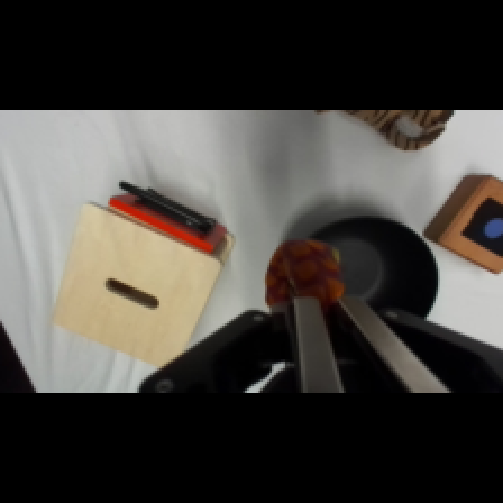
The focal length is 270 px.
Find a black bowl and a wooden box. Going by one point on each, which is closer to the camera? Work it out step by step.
Black bowl: at (385, 263), depth ≈ 36.3 cm
Wooden box: at (129, 286), depth ≈ 31.3 cm
Compare the depths: 31.3 < 36.3
Closer: wooden box
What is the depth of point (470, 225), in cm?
31.2
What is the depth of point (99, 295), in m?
0.29
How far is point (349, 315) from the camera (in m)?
0.10
